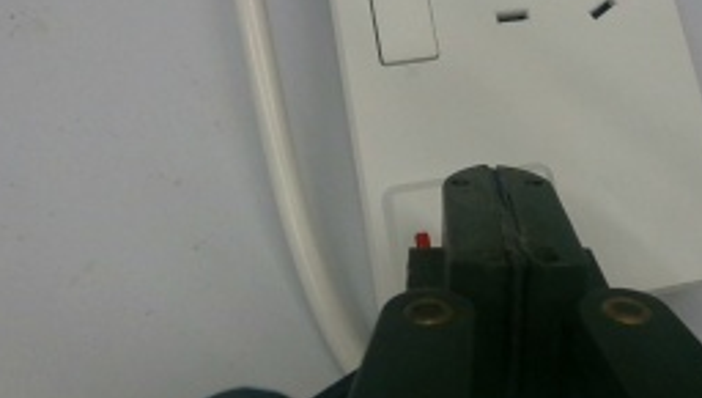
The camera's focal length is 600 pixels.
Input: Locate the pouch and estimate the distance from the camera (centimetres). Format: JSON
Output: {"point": null, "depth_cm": null}
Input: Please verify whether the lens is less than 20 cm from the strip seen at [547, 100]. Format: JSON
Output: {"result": true}
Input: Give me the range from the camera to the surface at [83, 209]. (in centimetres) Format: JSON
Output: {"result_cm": 15.9}
